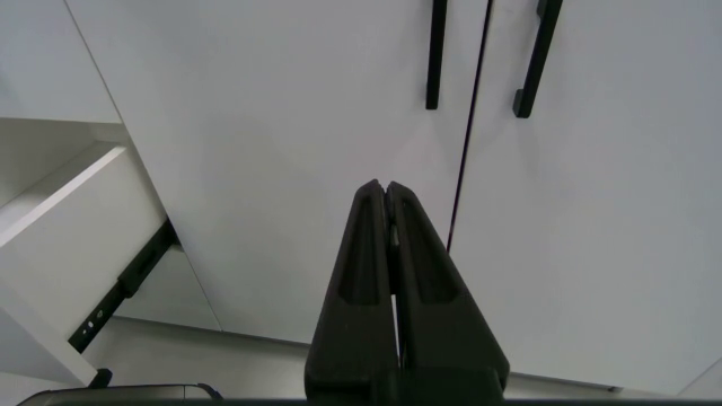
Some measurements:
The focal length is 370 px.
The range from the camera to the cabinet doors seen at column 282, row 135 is 39.9 cm.
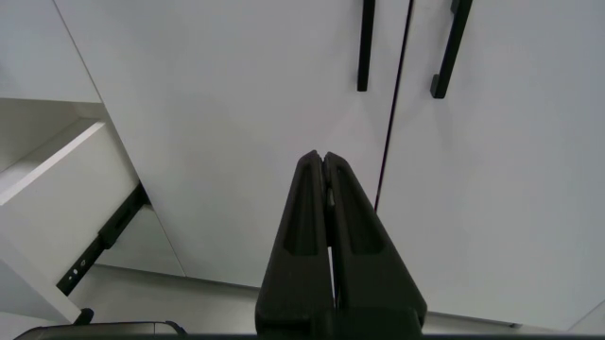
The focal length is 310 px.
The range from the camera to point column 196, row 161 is 46.4 cm.
